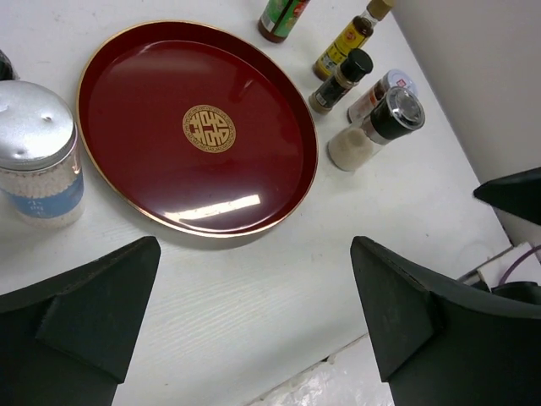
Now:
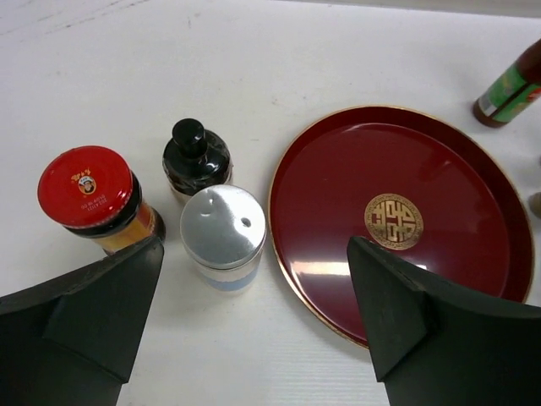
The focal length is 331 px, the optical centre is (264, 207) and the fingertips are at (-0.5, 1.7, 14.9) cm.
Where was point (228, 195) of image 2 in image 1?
[20, 92]
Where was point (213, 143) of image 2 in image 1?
out of view
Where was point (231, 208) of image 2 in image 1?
[26, 104]
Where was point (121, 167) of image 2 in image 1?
out of view
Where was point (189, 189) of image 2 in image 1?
out of view
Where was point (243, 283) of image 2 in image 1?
[70, 204]
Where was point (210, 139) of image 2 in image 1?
out of view
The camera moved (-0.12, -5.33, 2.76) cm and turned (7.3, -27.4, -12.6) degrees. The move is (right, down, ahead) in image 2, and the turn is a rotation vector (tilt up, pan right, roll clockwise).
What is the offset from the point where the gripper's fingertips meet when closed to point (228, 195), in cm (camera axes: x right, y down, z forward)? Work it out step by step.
In image 1: (20, 92)
Lens distortion: small
With the camera's turn undone = (20, 92) rotated by (-7.3, 27.4, 12.6) degrees = (234, 129)
Disparity in y = 129 - 195 = -66 px
Pixels from centre = 129 - 207 = -78 px
Depth = (focal length × move down - pixels from centre × move ahead) / disparity = (331 × (-5.33) - (-78) × 2.76) / (-66) = (-1764.23 - (-215.28)) / (-66) = -1548.95 / (-66) = 23.5 cm
Right of the camera = (x - centre x) × depth / focal length = (228 - 264) × 23.5 / 331 = -2.6 cm
Down from the camera = (y - centre y) × depth / focal length = (195 - 207) × 23.5 / 331 = -0.9 cm
Offset = (right, down, depth) - fingertips = (-2.6, -0.9, 23.5) - (-0.5, 1.7, 14.9) = (-2.1, -2.6, 8.6) cm
Between the fingers? no
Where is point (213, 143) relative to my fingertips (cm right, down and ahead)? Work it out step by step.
In image 1: out of view, so can't triangulate
Depth by eye ≈ 28.3 cm
Right of the camera = (x - centre x) × depth / focal length = (213 - 264) × 28.3 / 331 = -4.4 cm
Down from the camera = (y - centre y) × depth / focal length = (143 - 207) × 28.3 / 331 = -5.5 cm
Offset = (right, down, depth) - fingertips = (-4.4, -5.5, 28.3) - (-0.5, 1.7, 14.9) = (-3.9, -7.2, 13.4) cm
Between the fingers? no
